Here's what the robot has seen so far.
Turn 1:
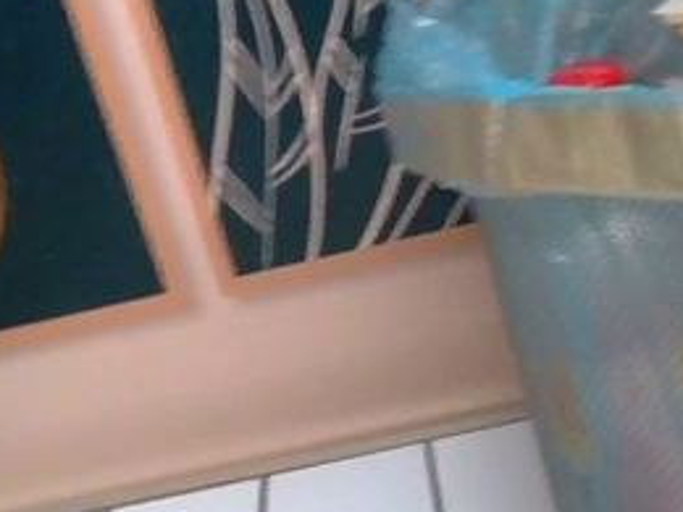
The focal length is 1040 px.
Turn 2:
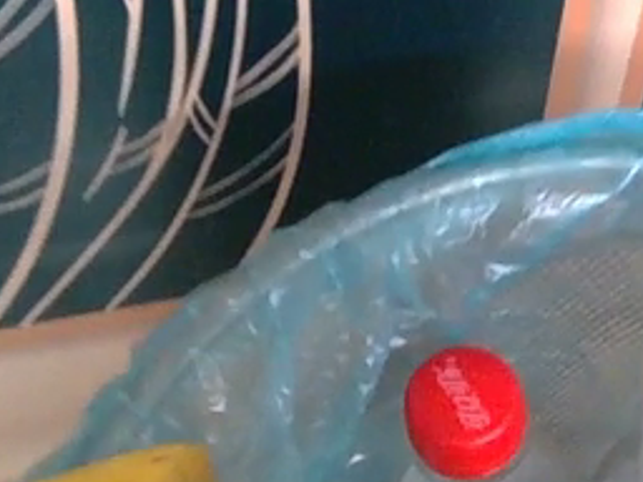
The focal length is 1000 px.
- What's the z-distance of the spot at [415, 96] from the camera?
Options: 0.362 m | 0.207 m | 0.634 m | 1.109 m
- 0.362 m
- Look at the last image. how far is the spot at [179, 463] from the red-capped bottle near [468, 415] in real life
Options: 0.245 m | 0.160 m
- 0.160 m
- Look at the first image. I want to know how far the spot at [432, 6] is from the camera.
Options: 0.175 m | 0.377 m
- 0.377 m
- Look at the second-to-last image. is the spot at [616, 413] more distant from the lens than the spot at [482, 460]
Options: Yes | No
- No
